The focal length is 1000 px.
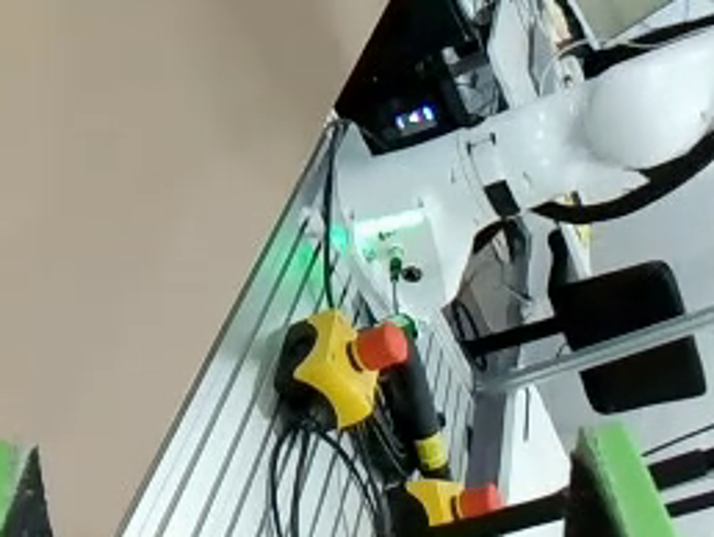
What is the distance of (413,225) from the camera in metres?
1.07

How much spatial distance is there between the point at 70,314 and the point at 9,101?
3.71 inches

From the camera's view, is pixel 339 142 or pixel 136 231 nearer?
pixel 136 231

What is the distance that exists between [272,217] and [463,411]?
738mm

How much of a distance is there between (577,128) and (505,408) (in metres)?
0.45

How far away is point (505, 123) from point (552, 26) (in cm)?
202.6

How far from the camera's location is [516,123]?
1.06m

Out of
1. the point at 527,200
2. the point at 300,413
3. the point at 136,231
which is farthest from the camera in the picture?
the point at 527,200

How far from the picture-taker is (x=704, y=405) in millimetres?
3003

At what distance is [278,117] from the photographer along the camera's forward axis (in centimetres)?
65.4

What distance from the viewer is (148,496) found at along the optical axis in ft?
2.08

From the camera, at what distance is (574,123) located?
3.388 ft

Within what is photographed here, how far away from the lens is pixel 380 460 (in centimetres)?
96.6

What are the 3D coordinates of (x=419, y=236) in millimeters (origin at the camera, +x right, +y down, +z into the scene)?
(68, -34, 1087)

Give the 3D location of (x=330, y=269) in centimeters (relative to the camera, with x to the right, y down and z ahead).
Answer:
(-2.6, 0.2, 99.8)

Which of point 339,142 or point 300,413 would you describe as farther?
point 339,142

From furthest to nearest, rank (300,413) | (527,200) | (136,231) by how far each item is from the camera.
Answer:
(527,200)
(300,413)
(136,231)

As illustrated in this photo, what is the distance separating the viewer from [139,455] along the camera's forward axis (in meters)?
0.41

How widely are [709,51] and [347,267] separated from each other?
430 mm

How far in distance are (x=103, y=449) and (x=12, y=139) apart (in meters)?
0.13

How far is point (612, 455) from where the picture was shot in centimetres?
13.4

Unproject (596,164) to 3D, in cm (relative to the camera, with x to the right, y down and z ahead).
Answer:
(25.1, -10.6, 102.5)

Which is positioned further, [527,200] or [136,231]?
[527,200]
